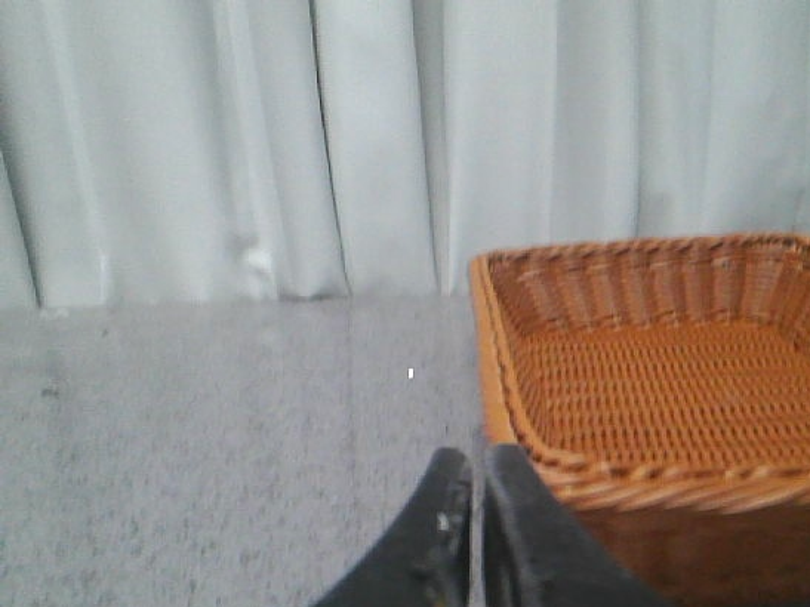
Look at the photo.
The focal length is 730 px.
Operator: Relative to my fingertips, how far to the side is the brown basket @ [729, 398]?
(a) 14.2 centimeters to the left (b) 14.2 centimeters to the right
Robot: b
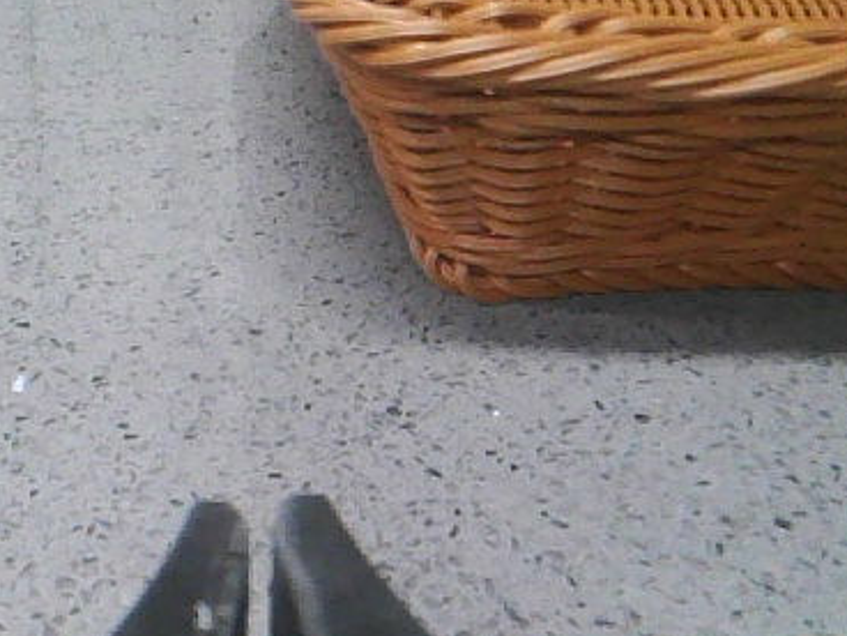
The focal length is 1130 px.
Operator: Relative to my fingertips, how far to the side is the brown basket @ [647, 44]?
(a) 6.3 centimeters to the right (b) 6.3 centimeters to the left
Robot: a
